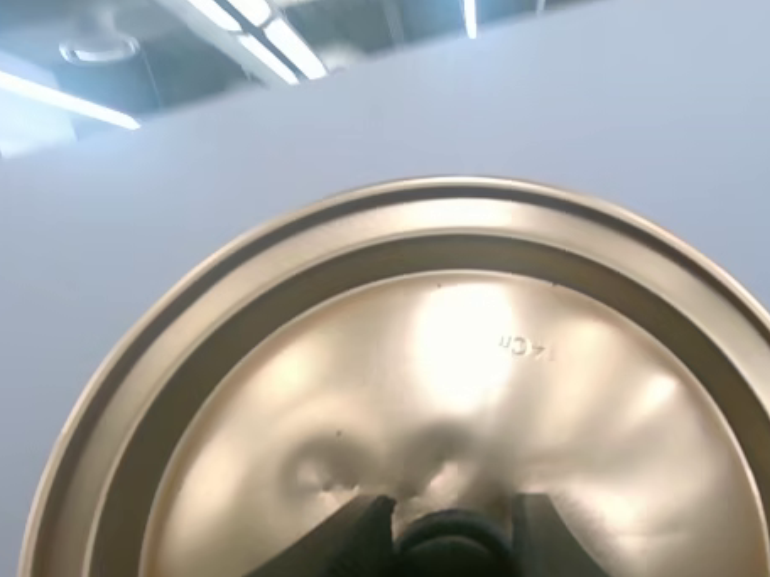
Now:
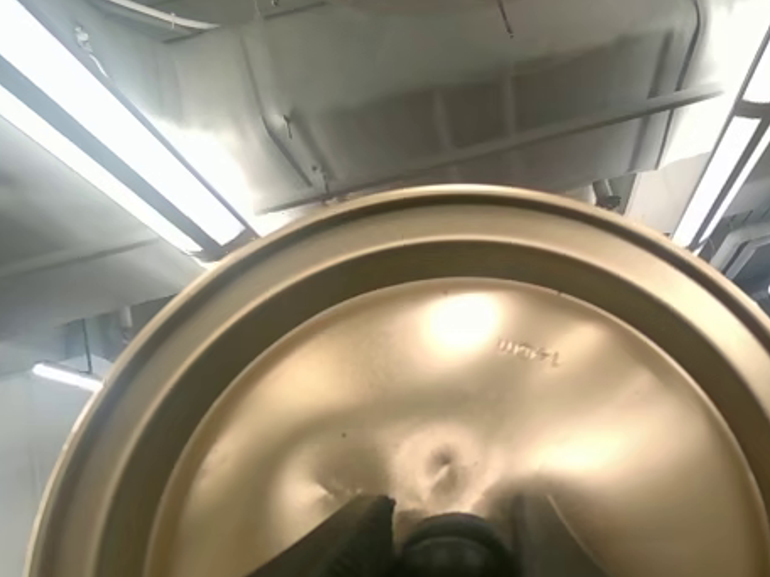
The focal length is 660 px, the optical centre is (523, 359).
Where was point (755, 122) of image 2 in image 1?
out of view
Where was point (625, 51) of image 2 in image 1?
out of view
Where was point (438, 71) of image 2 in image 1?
out of view
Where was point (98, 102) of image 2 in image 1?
out of view
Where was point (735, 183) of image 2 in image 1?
out of view
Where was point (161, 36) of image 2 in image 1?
out of view
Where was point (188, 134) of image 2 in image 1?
out of view
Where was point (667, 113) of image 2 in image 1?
out of view
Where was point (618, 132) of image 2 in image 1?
out of view
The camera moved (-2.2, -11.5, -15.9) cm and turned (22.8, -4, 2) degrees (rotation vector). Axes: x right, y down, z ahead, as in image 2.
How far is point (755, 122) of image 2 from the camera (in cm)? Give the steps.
Match in image 1: out of view, so can't triangulate
Depth: about 237.4 cm
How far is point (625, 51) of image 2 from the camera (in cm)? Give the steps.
Match in image 1: out of view, so can't triangulate
Depth: about 208.6 cm
